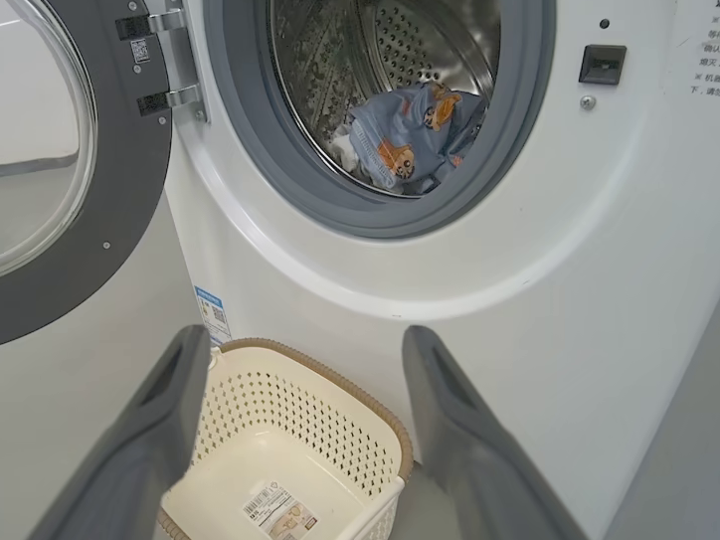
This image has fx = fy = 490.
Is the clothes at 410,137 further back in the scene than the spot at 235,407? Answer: no
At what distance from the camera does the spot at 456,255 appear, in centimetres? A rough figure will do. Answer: 41
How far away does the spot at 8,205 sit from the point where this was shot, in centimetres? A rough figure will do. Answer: 40
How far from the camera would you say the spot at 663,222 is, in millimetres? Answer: 288
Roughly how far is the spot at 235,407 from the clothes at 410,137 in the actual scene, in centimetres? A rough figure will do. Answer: 38
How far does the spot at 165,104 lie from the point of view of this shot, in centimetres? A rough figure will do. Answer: 47
